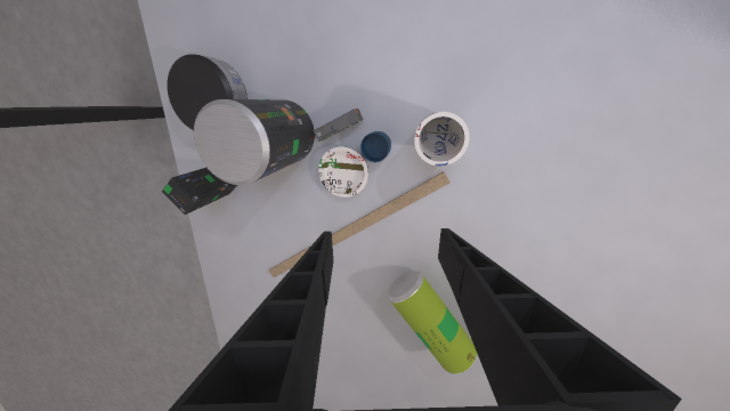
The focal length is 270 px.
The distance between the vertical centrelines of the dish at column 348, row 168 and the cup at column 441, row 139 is 118 millimeters.
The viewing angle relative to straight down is 24°.
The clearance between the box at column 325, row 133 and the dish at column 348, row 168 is 13 millimeters.
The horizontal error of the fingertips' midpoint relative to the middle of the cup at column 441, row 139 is 39 millimeters.
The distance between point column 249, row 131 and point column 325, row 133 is 95 millimeters.
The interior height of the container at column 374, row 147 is 16 millimeters.
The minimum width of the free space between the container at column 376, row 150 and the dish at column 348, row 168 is 5 millimeters.
